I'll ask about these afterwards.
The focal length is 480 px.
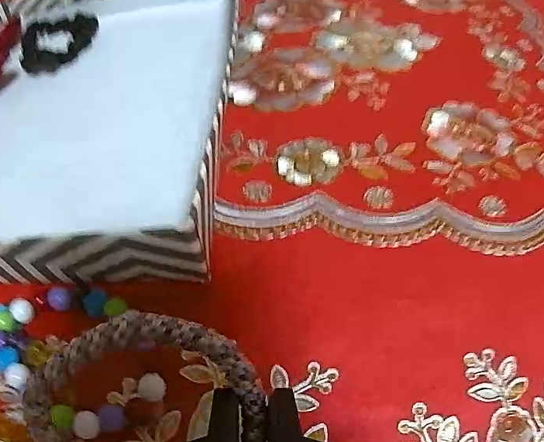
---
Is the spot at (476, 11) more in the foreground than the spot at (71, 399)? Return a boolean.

False

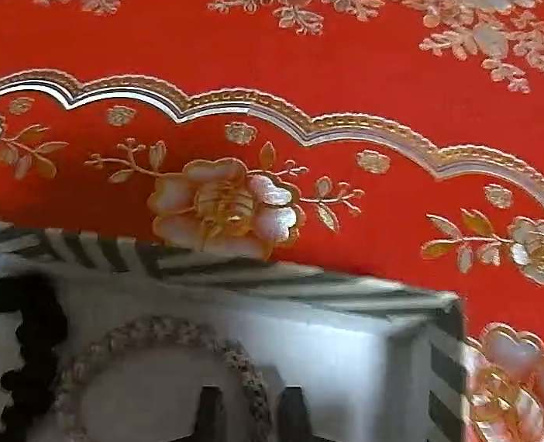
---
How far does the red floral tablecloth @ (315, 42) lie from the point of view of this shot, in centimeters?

20.6

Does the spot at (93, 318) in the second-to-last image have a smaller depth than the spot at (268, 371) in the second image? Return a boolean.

False

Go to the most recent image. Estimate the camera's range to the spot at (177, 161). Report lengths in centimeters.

17.1

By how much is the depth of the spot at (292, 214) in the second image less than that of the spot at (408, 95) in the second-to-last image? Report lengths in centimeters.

7.7

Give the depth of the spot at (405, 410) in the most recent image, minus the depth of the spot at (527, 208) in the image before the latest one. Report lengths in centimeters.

-7.3

